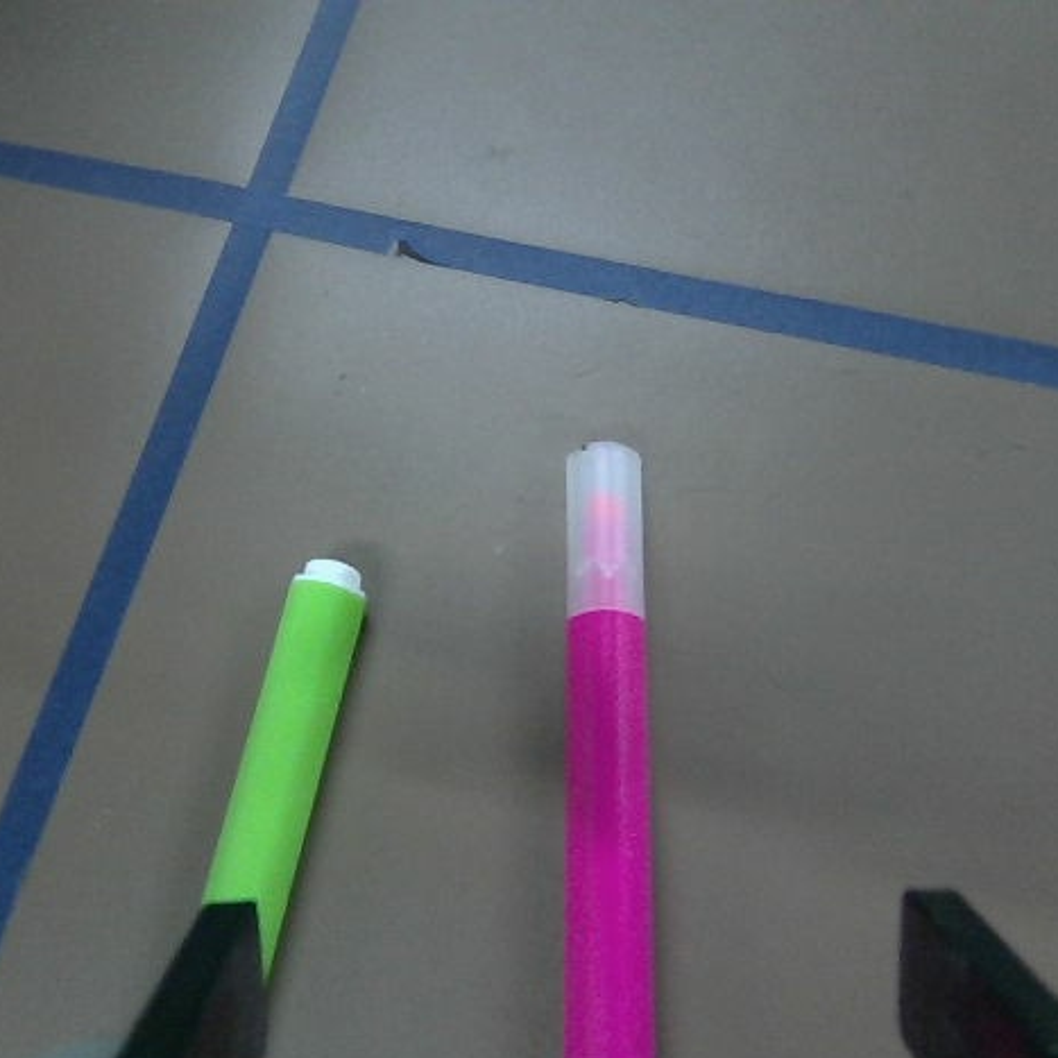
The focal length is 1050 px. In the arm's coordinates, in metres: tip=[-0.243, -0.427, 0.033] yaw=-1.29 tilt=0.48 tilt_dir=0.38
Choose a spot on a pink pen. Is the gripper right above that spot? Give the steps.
Pink pen: pixel (610, 1043)
Going straight down, the gripper lands at: (573, 926)
Offset right in the picture ≈ 0.005 m
Offset up in the picture ≈ -0.019 m
Picture right, in the arm's axes = (cos(yaw), sin(yaw)) = (cos(-1.29), sin(-1.29)) = (0.277, -0.961)
Picture up, in the arm's axes = (-sin(yaw), cos(yaw)) = (0.961, 0.277)
Move = offset right · picture right + offset up · picture up = 0.005 · (0.277, -0.961) + (-0.019) · (0.961, 0.277) = (-0.017, -0.010) m
Target = tip + move = (-0.243, -0.427) + (-0.017, -0.010) = (-0.260, -0.437) m
Distance to move = √((-0.017)² + (-0.010)²) = 0.01972 m
Lined up (within 0.02 m)? 0.01972 < 0.02, so yes
